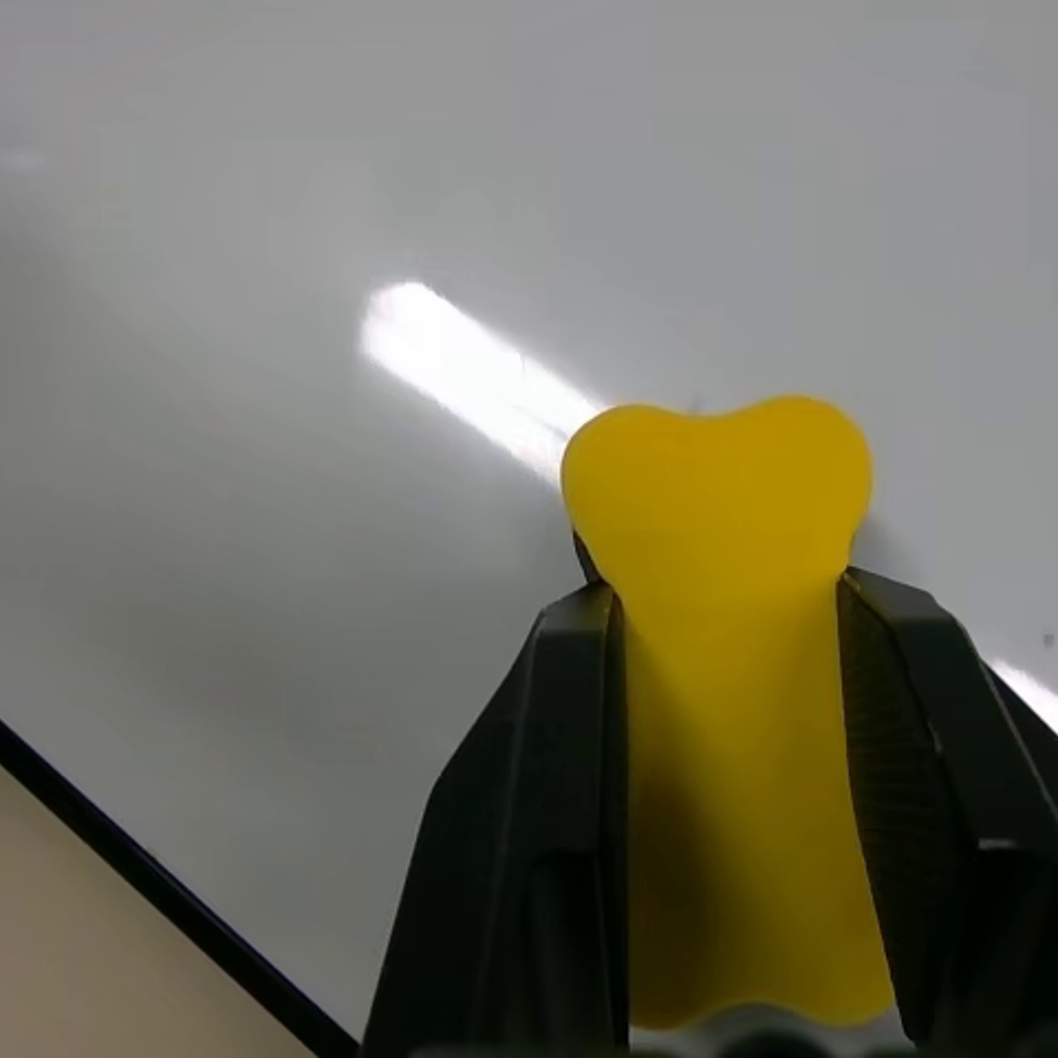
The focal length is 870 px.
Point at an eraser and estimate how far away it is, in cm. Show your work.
Location: (717, 474)
Edge pixels: (712, 414), (739, 1004)
Span in the image = sqrt((739 - 712)^2 + (1004 - 414)^2) = 591 px
Real span: about 6.4 cm
Distance = focal length * real span / span in the image = 870 * 6.4 / 591 = 9.4 cm
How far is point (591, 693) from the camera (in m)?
0.072
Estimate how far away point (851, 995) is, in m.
0.088
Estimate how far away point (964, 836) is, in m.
0.062
